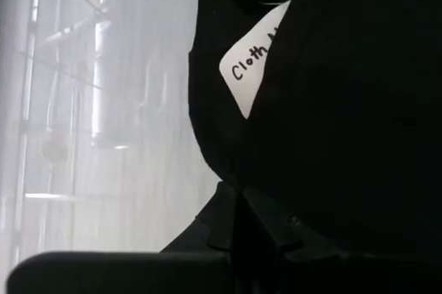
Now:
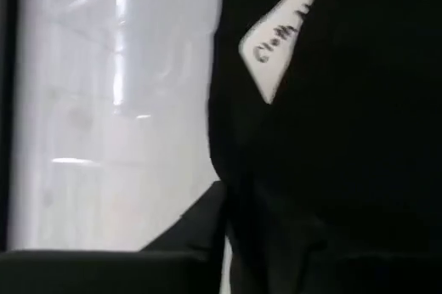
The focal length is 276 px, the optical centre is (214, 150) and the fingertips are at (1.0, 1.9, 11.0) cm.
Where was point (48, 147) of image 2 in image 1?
[21, 181]
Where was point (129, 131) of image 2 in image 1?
[107, 162]
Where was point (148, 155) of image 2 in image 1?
[126, 187]
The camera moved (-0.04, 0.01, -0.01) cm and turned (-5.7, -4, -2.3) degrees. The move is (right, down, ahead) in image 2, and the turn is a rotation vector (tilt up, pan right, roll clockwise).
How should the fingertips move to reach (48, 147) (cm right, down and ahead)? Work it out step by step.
Match in image 1: (21, 181)
Lens distortion: small
Without the rotation = (21, 181) rotated by (5.7, 4, 2.3) degrees = (49, 146)
Parallax in x = 49 - 48 = 1 px, too small to triangulate
Estimated depth ≈ 22.7 cm
Right of the camera ≈ -13.8 cm
Down from the camera ≈ -0.3 cm
From the fingertips = (right, down, depth) - fingertips = (-13.8, -0.3, 22.7) - (1.0, 1.9, 11.0) = (-14.8, -2.2, 11.7) cm
Between the fingers? no
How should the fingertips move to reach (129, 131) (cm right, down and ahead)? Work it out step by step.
Match in image 1: (107, 162)
Lens distortion: small
Without the rotation = (107, 162) rotated by (5.7, 4, 2.3) degrees = (129, 131)
Parallax in x = 129 - 129 = 0 px, too small to triangulate
Estimated depth ≈ 17.6 cm
Right of the camera = (x - centre x) * depth / focal length = (129 - 214) * 17.6 / 276 = -5.4 cm
Down from the camera = (y - centre y) * depth / focal length = (131 - 150) * 17.6 / 276 = -1.2 cm
From the fingertips = (right, down, depth) - fingertips = (-5.4, -1.2, 17.6) - (1.0, 1.9, 11.0) = (-6.4, -3.1, 6.6) cm
Between the fingers? no
